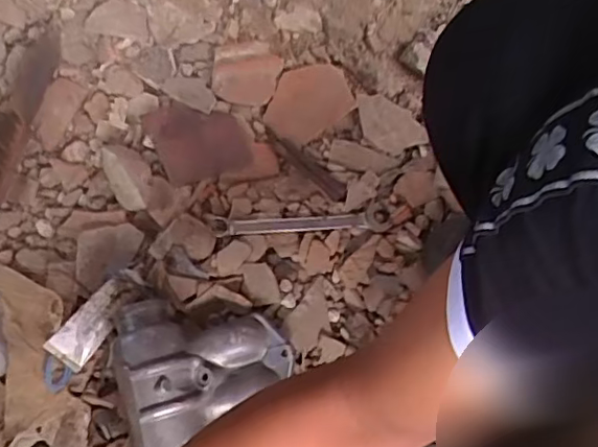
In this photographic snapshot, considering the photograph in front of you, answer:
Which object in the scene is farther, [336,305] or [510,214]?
[336,305]

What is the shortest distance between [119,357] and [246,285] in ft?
0.528

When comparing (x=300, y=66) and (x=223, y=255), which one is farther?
(x=300, y=66)

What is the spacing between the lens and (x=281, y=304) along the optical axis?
2.246 ft

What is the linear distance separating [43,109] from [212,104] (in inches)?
8.08

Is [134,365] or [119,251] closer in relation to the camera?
[134,365]

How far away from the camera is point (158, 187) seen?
0.693m

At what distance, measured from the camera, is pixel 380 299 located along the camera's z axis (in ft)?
2.304

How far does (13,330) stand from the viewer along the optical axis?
65.8 centimetres

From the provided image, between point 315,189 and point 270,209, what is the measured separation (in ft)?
0.193

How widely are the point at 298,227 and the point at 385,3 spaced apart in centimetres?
31.8

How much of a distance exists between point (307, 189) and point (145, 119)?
0.696ft

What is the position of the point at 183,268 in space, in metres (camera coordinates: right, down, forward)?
(-0.130, 0.051, 0.695)

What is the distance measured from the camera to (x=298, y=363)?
686 mm

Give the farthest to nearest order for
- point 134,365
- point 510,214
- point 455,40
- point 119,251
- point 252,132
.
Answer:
1. point 252,132
2. point 119,251
3. point 134,365
4. point 455,40
5. point 510,214

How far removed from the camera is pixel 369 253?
2.303 feet

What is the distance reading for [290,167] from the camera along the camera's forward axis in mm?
739

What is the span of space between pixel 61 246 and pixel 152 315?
0.166 meters

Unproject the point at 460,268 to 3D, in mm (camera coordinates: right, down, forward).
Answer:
(85, 24, 325)

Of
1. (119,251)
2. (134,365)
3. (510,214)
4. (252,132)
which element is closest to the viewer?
(510,214)

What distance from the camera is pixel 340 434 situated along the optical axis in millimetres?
375

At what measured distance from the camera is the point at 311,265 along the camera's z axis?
2.307ft

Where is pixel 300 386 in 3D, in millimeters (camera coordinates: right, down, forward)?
(1, 105, 394)
